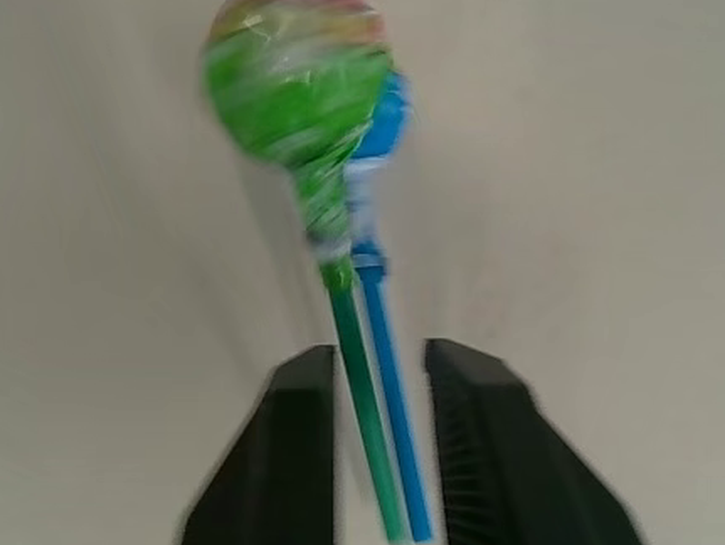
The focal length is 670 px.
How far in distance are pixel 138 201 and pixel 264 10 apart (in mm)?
42

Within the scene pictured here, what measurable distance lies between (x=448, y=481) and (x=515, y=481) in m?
0.020

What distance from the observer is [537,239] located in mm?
132

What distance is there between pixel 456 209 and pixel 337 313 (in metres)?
0.037

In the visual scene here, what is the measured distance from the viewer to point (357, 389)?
0.105 metres

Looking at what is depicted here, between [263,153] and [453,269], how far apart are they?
0.147ft

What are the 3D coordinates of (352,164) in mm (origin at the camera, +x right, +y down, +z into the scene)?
(-2, -17, 107)

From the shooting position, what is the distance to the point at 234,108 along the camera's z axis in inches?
4.04

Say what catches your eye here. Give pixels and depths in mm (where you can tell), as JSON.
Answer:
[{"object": "green lollipop", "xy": [295, 76], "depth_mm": 100}, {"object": "blue lollipop", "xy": [389, 118]}]

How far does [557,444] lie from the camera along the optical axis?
0.233 ft

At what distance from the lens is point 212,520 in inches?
2.63

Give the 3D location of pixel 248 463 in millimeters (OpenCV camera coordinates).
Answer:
(-12, 21, 70)

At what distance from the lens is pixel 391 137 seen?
0.109 meters

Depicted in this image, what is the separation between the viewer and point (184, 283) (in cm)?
12.3

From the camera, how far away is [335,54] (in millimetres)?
102
